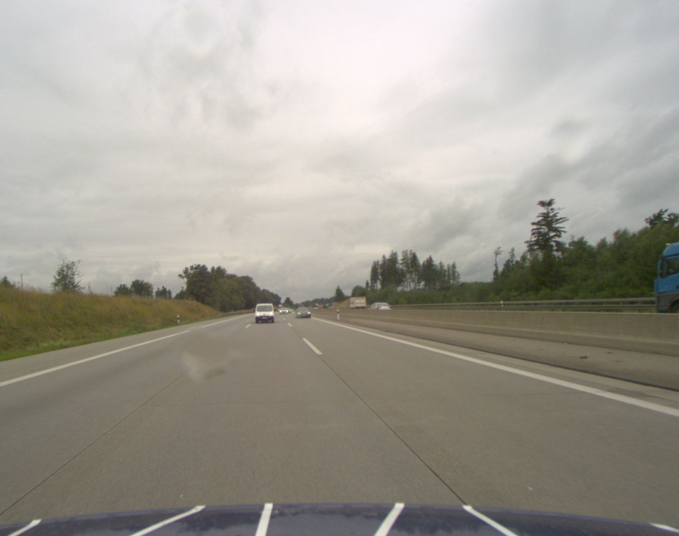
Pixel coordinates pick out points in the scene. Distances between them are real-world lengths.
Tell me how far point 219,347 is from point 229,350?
106 centimetres

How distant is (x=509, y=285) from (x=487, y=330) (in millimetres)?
69791

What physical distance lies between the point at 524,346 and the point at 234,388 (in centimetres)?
967

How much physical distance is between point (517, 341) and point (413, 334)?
20.0ft

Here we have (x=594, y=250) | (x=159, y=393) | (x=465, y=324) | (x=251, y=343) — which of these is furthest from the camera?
(x=594, y=250)

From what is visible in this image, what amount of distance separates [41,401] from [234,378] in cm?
393

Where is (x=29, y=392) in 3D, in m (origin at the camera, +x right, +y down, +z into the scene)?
(-6.54, 2.59, 6.88)

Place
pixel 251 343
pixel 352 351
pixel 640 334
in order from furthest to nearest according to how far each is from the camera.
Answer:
1. pixel 251 343
2. pixel 352 351
3. pixel 640 334

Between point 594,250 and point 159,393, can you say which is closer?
point 159,393

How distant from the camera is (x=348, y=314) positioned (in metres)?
44.7

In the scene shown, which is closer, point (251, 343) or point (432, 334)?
point (251, 343)

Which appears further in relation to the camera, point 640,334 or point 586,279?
point 586,279

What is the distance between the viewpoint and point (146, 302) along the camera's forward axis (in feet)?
152

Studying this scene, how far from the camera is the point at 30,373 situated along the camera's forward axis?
9.13 metres

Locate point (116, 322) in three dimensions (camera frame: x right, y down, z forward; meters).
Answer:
(-19.26, 4.61, 30.06)

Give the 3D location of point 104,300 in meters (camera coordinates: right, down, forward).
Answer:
(-22.89, 2.99, 33.91)

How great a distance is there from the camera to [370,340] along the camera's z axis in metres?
17.3

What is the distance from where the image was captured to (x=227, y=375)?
888 cm

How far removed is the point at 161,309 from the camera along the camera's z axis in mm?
47518

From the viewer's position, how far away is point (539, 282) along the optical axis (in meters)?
79.4

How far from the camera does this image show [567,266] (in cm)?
7686

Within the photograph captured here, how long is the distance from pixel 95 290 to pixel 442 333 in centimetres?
3154

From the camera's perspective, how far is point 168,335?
2226 centimetres
